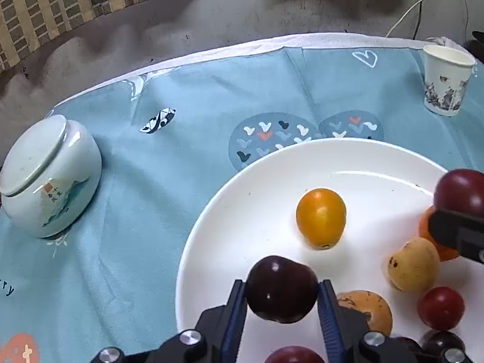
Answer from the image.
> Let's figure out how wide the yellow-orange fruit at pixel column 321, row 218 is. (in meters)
I'd estimate 0.036 meters.
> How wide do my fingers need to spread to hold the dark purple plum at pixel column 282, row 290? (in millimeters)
It's about 29 millimeters across.
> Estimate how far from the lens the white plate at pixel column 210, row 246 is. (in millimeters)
The depth is 189 millimeters.
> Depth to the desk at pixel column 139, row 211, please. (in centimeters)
It's roughly 22.9 centimeters from the lens.
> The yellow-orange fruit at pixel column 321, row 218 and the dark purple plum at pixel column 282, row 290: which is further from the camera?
The yellow-orange fruit is farther.
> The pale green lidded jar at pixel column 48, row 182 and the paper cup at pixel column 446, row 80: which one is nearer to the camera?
The pale green lidded jar.
